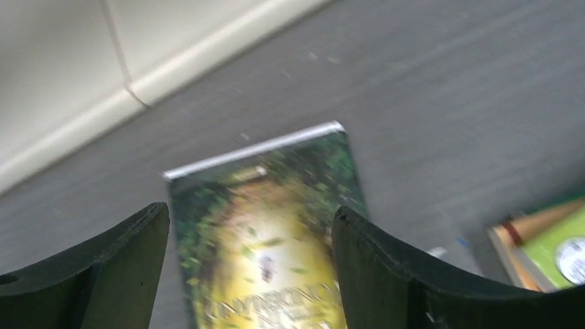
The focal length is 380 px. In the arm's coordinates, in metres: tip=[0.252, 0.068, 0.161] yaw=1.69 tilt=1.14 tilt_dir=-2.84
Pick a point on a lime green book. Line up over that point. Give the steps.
Lime green book: pixel (581, 251)
Where the gripper would land: (319, 233)
Error right in the picture ≈ 0.134 m
Error up in the picture ≈ -0.015 m
Picture right, in the arm's axes = (cos(yaw), sin(yaw)) = (cos(1.69), sin(1.69)) = (-0.119, 0.993)
Picture up, in the arm's axes = (-sin(yaw), cos(yaw)) = (-0.993, -0.119)
Move = error right × picture right + error up × picture up = 0.134 × (-0.119, 0.993) + (-0.015) × (-0.993, -0.119) = (-0.001, 0.135) m
New position = tip + move = (0.252, 0.068) + (-0.001, 0.135) = (0.251, 0.203) m
Distance to move = √((-0.001)² + 0.135²) = 0.135 m
Lined up already (within 0.02 m)? 0.135 ≥ 0.02, so no
